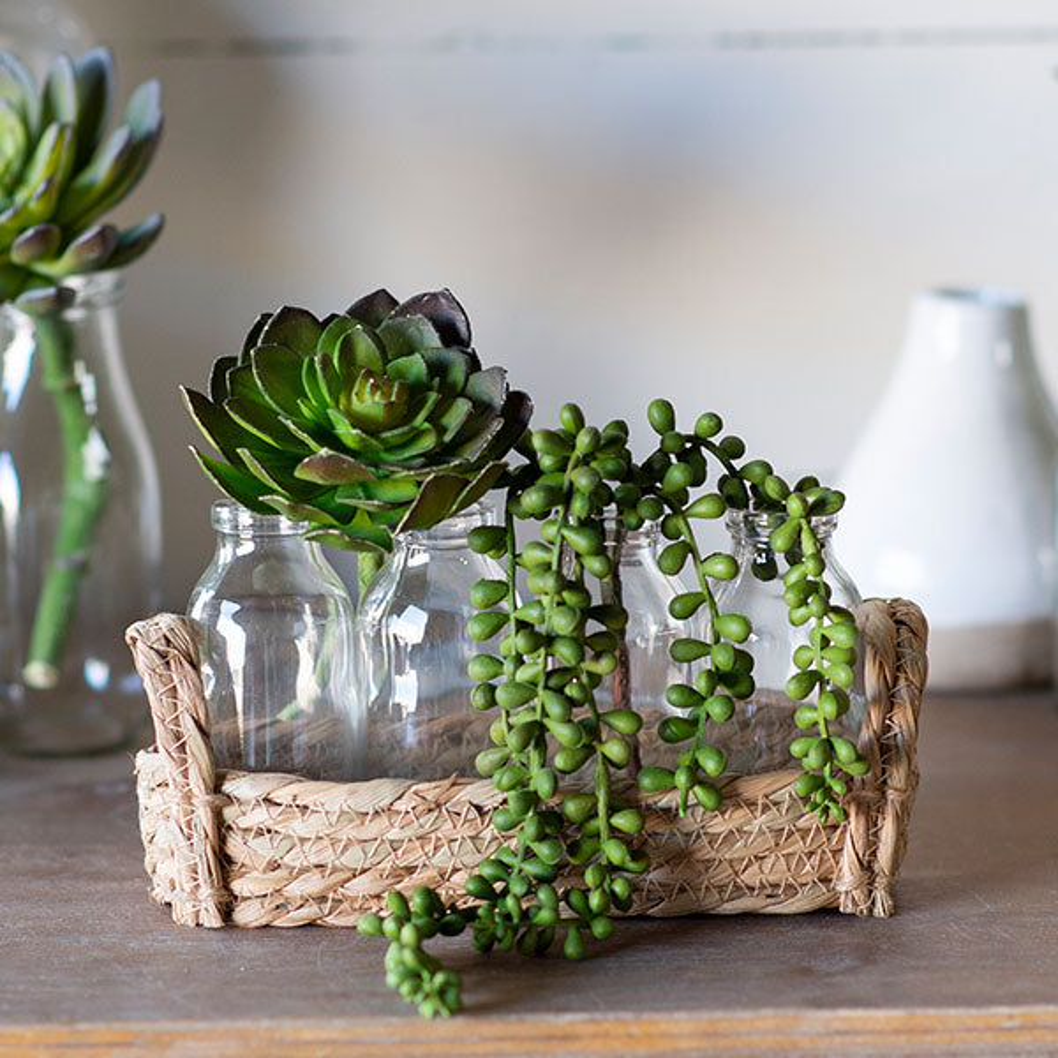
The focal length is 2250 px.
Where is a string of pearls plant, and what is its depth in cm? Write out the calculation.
Pixel: (582, 649)
Opposite edges: (445, 1014), (730, 438)
Apparent size = sqrt((730 - 445)^2 + (1014 - 438)^2) = 643 px
Physical size ≈ 18.8 cm
Depth = focal length * physical size / apparent size = 2250 * 18.8 / 643 = 65.8 cm
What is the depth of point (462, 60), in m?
1.03
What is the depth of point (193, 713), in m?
0.67
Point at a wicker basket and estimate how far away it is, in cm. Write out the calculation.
Pixel: (454, 833)
Opposite edges: (143, 826), (905, 812)
Apparent size = sqrt((905 - 143)^2 + (826 - 812)^2) = 762 px
Physical size ≈ 23.1 cm
Depth = focal length * physical size / apparent size = 2250 * 23.1 / 762 = 68.2 cm
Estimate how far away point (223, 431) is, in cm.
67.4
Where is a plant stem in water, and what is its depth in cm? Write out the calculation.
Pixel: (73, 499)
Opposite edges: (52, 686), (69, 327)
Apparent size = sqrt((69 - 52)^2 + (686 - 327)^2) = 359 px
Physical size ≈ 14.4 cm
Depth = focal length * physical size / apparent size = 2250 * 14.4 / 359 = 90.3 cm
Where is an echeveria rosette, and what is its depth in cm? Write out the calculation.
Pixel: (360, 420)
Opposite edges: (201, 427), (529, 409)
Apparent size = sqrt((529 - 201)^2 + (427 - 409)^2) = 328 px
Physical size ≈ 9.8 cm
Depth = focal length * physical size / apparent size = 2250 * 9.8 / 328 = 67.2 cm
